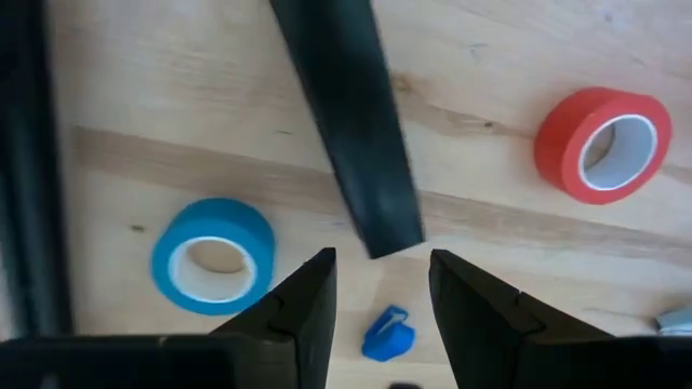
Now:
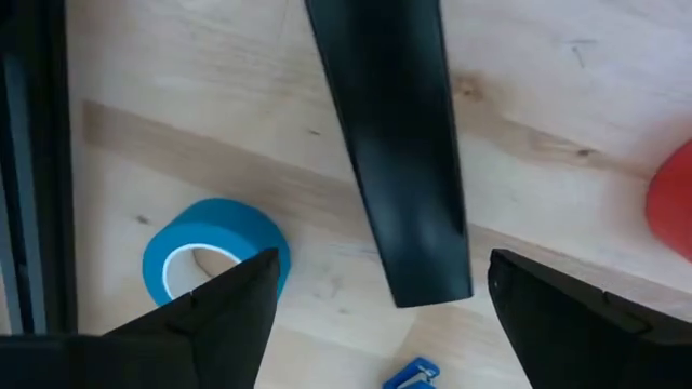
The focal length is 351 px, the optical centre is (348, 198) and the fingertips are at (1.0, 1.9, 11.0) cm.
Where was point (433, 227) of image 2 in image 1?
[390, 197]
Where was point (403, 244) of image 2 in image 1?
[367, 215]
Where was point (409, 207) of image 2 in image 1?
[372, 185]
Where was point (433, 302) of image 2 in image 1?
[396, 249]
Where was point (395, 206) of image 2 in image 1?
[362, 185]
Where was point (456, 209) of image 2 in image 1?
[407, 180]
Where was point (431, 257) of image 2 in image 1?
[390, 221]
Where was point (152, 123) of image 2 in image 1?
[140, 140]
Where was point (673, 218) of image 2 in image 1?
[551, 165]
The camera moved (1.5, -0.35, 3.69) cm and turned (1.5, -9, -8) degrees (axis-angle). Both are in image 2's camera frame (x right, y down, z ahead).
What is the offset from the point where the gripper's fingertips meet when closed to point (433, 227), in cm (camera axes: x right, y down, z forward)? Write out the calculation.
Match in image 1: (390, 197)
Lens distortion: small
Without the rotation = (390, 197) rotated by (-1.5, 9, 8) degrees = (446, 216)
Shift in x = 446 - 433 = 13 px
Pixels from centre = 446 - 348 = 98 px
Depth = (focal length · move right - pixels from centre · move ahead) / shift = (351 · 1.5 - 98 · 3.69) / 13 = (526.5 - 361.62) / 13 = 164.88 / 13 = 12.7 cm
Right of the camera = (x - centre x) · depth / focal length = (433 - 348) · 12.7 / 351 = 3.1 cm
Down from the camera = (y - centre y) · depth / focal length = (227 - 198) · 12.7 / 351 = 1.0 cm
From the fingertips = (right, down, depth) - fingertips = (3.1, 1.0, 12.7) - (1.0, 1.9, 11.0) = (2.1, -0.9, 1.7) cm
Would closing now pinch that exact spot? no
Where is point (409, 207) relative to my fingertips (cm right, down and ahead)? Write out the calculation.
Match in image 1: (372, 185)
Lens distortion: small
Without the rotation = (372, 185) rotated by (-1.5, 9, 8) degrees = (429, 201)
Shift in x = 429 - 409 = 20 px
Pixels from centre = 429 - 348 = 81 px
Depth = (focal length · move right - pixels from centre · move ahead) / shift = (351 · 1.5 - 81 · 3.69) / 20 = (526.5 - 298.89) / 20 = 227.61 / 20 = 11.4 cm
Right of the camera = (x - centre x) · depth / focal length = (409 - 348) · 11.4 / 351 = 2.0 cm
Down from the camera = (y - centre y) · depth / focal length = (207 - 198) · 11.4 / 351 = 0.3 cm
From the fingertips = (right, down, depth) - fingertips = (2.0, 0.3, 11.4) - (1.0, 1.9, 11.0) = (1.0, -1.6, 0.4) cm
Would closing now pinch that exact spot? maybe
